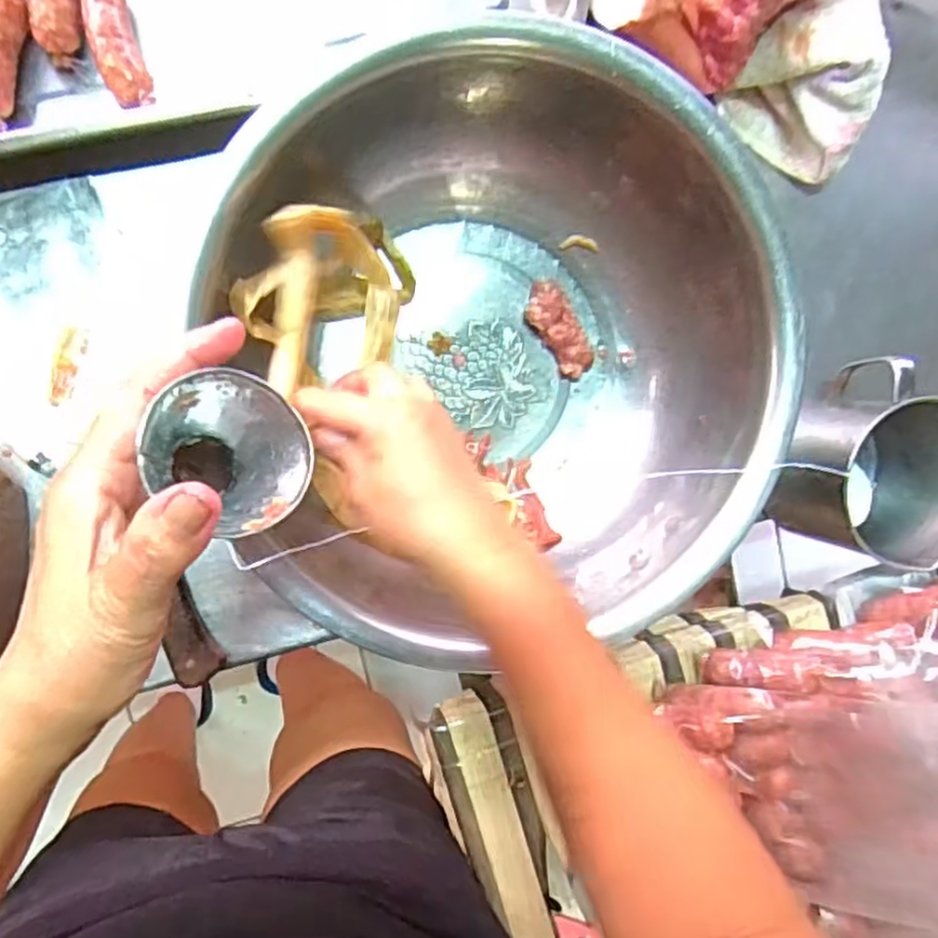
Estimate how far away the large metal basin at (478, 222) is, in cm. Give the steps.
Edges: (486, 12), (486, 671)
Actual size ~ 44.8 cm
Size in the image = 671 - 12 = 659 px
Focal length ~ 730 px
Distance from the camera = focal length * actual size / size in the image = 730 * 44.8 / 659 = 49.6 cm
